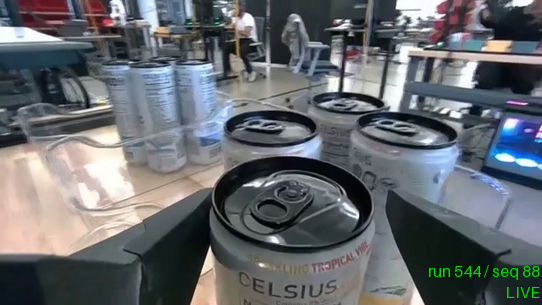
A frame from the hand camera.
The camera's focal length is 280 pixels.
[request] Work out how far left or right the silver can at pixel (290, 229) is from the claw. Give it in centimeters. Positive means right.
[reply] -0.6
